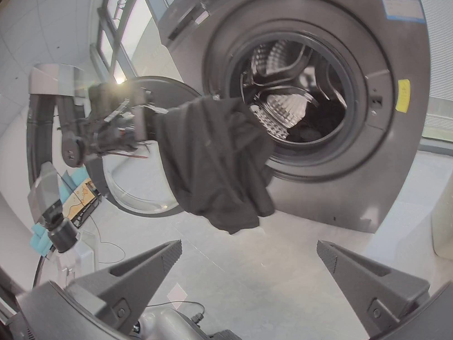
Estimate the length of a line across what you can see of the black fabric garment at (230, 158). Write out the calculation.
Physical size ≈ 18.6 cm
Opposite edges: (169, 185), (272, 140)
Size in pixels = √((272 − 169)² + (185 − 140)²) = 112 px
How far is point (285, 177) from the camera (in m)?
0.443
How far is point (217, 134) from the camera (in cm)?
20.0
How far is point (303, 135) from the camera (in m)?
0.440
